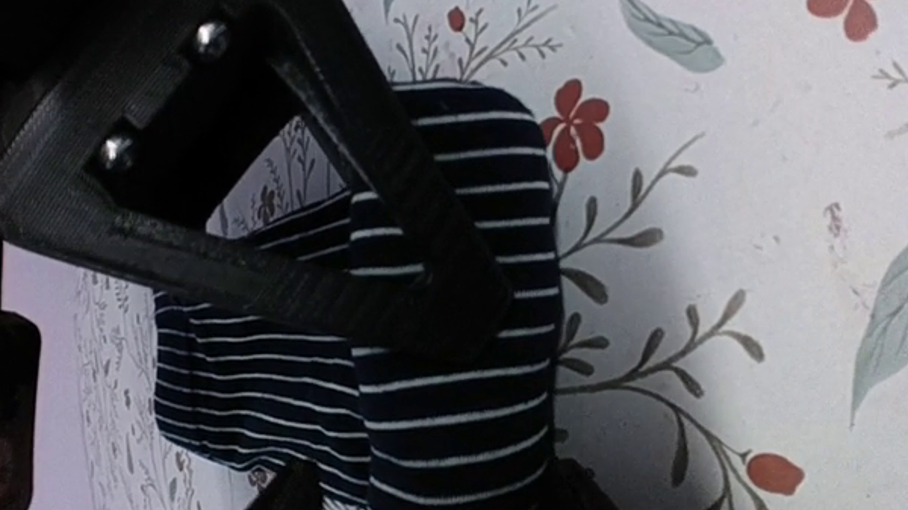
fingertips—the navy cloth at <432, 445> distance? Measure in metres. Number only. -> 0.017
